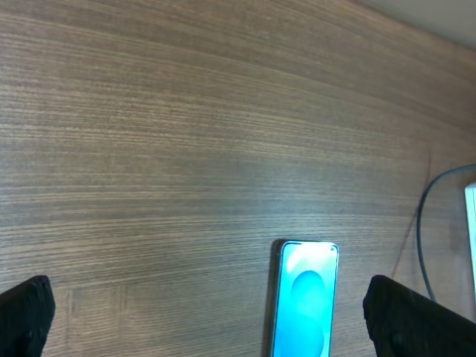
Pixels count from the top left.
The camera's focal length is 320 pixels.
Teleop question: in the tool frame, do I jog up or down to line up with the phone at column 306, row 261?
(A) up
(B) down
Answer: B
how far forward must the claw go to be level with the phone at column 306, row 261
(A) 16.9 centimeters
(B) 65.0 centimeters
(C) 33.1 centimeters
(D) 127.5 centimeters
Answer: A
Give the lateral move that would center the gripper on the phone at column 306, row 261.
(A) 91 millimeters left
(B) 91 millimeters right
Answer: B
